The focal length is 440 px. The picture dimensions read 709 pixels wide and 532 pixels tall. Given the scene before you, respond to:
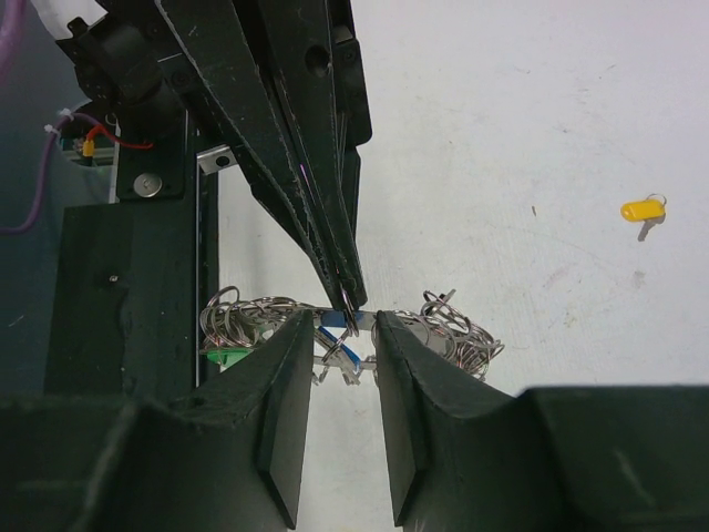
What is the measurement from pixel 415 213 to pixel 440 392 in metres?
0.411

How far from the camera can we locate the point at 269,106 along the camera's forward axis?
0.139m

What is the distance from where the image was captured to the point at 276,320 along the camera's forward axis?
0.176 metres

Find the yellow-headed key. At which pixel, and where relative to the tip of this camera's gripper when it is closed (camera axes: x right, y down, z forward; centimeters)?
[640, 208], offset (33.1, -8.2, 34.2)

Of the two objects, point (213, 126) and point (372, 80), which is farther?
point (372, 80)

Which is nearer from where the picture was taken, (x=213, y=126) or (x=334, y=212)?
(x=334, y=212)

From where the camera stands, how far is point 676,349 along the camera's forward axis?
435 millimetres

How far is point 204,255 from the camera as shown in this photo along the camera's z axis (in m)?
0.455

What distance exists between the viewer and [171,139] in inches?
19.11

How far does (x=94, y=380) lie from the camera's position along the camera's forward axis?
399 millimetres

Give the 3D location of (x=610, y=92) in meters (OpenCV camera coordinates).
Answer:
(0.331, -0.220, 0.551)

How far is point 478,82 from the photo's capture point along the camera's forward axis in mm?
549

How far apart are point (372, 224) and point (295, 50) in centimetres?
33.8

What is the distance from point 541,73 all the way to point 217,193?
0.434 m

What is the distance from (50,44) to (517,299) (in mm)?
640

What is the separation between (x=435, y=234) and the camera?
470 mm

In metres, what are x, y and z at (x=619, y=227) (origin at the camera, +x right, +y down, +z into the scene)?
(0.298, -0.041, 0.482)
